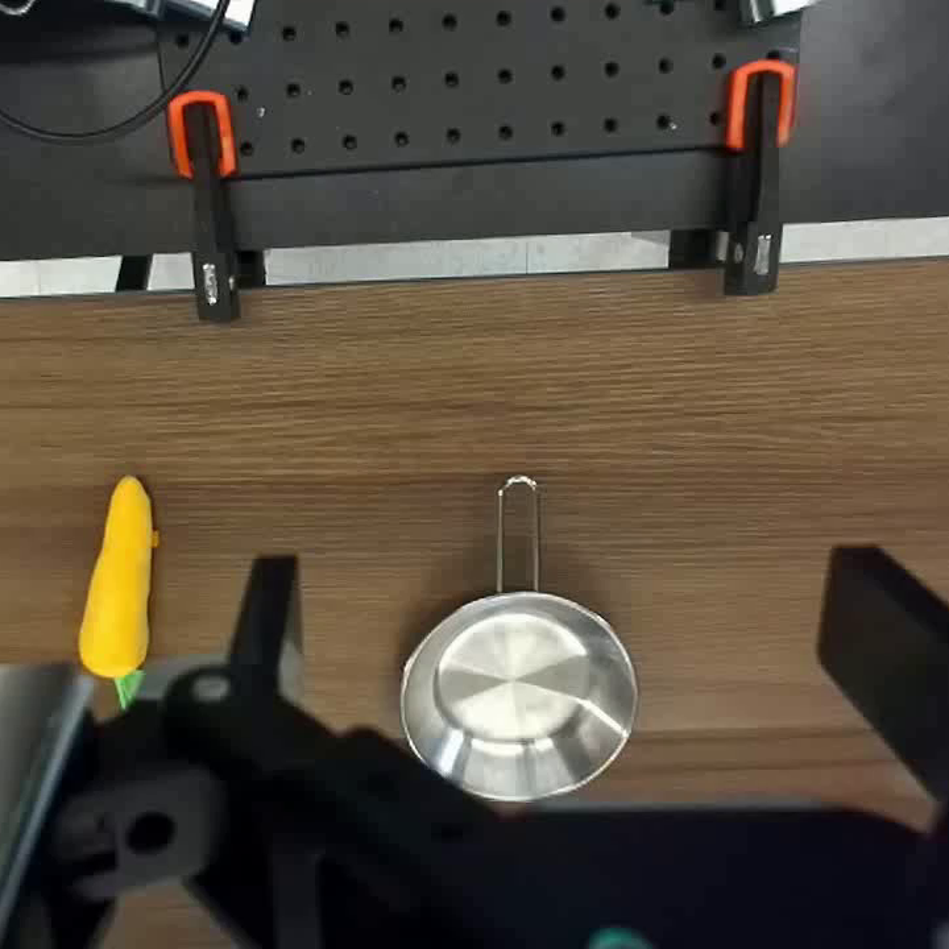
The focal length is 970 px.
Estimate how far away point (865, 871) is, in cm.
8.9
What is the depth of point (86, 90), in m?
0.46
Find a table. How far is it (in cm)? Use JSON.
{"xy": [610, 382], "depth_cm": 52.2}
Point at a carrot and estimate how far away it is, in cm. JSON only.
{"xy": [119, 585], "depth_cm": 51.6}
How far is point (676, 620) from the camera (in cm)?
57.8
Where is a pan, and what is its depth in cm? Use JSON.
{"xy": [517, 699], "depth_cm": 57.6}
